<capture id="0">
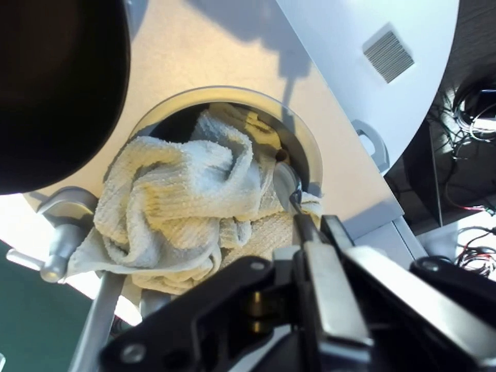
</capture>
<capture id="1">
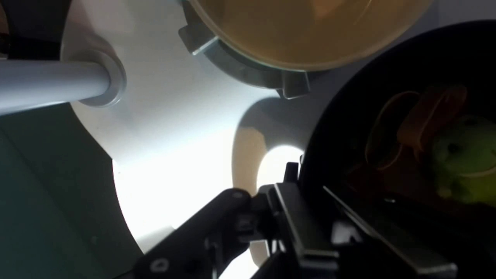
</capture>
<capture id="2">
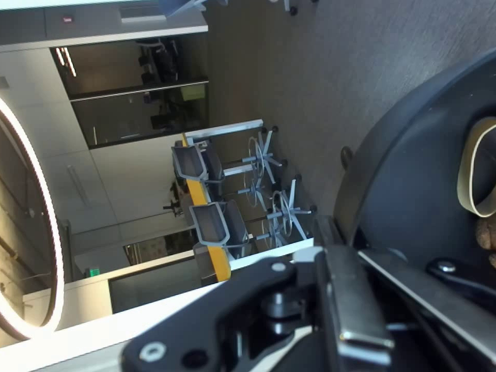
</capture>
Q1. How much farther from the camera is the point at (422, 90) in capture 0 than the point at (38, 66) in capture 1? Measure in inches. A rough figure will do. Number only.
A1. 24

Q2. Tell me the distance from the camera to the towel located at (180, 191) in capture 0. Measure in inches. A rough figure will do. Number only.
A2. 10

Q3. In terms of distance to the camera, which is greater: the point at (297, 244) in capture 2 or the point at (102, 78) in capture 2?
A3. point at (102, 78) in capture 2

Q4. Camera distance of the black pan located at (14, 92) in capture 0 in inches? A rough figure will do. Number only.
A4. 9

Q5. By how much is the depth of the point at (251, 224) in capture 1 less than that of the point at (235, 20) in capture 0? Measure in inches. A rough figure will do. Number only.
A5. 5

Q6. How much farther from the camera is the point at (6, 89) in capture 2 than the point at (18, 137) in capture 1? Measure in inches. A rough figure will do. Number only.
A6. 166

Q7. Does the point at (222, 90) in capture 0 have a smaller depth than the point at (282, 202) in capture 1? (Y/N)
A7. N

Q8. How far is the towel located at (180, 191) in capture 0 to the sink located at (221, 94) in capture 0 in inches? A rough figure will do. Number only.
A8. 3

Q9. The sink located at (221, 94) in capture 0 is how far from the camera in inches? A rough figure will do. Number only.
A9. 11

